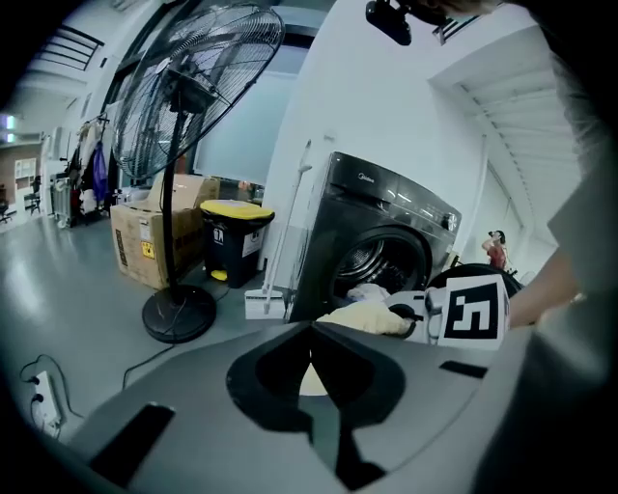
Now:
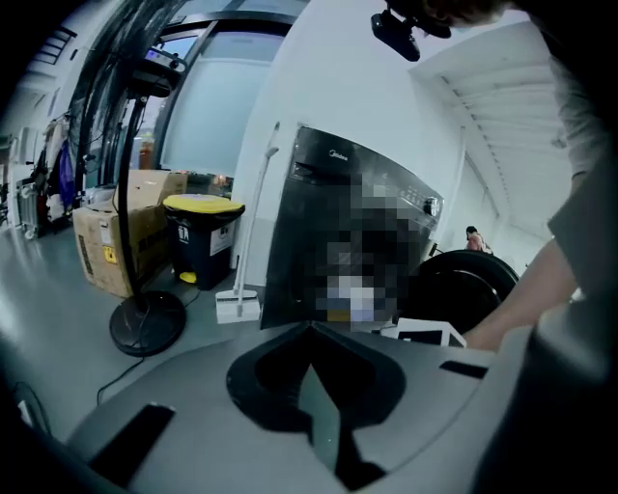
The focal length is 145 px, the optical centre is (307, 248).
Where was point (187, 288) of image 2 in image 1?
[218, 285]
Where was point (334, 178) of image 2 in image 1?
[362, 197]
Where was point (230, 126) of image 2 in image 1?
[260, 137]
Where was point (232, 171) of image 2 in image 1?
[263, 180]
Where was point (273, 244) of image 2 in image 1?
[307, 252]
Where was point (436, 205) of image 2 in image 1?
[454, 220]
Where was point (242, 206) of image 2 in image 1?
[272, 213]
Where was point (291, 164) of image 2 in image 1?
[326, 184]
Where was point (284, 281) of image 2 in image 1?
[313, 283]
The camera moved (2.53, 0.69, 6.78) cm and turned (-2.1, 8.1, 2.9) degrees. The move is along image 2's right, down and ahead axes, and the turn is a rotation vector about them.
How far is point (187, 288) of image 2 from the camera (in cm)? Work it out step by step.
Match in image 1: (218, 285)
Lens distortion: too large to triangulate
Depth by eye ≈ 77.0 cm
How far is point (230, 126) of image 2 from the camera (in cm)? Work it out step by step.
Match in image 1: (260, 137)
Lens distortion: too large to triangulate
Depth by eye ≈ 99.0 cm
